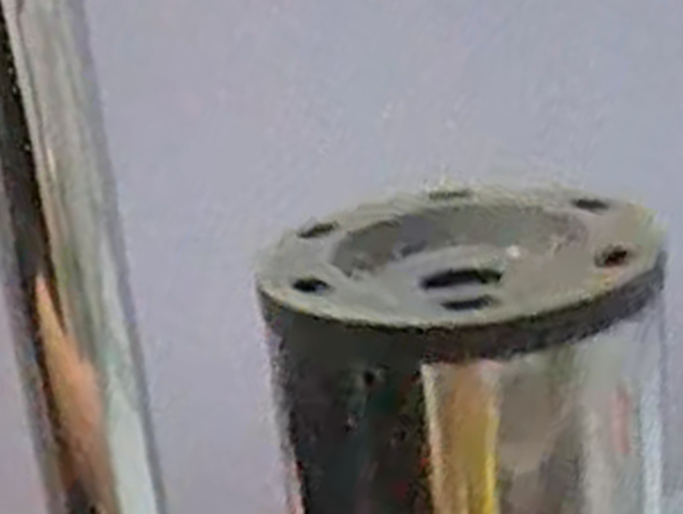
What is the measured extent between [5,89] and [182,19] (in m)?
0.056

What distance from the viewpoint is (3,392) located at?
460mm

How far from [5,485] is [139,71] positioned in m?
0.145

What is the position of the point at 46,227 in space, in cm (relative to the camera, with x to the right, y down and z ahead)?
(-8.9, -0.8, 43.5)

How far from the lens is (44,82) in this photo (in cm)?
41.1

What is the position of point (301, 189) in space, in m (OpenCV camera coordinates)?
(-0.012, -0.021, 0.436)

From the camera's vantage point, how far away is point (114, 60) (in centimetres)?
43.4

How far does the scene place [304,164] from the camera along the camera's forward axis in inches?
16.78

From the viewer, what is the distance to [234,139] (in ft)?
1.403

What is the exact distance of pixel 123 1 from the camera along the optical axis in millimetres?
412

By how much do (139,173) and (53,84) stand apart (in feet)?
0.220

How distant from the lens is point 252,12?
0.382 meters

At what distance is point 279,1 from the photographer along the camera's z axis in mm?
370

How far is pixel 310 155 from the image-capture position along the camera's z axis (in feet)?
1.408

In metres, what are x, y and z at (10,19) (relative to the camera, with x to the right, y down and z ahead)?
(-0.091, -0.066, 0.403)
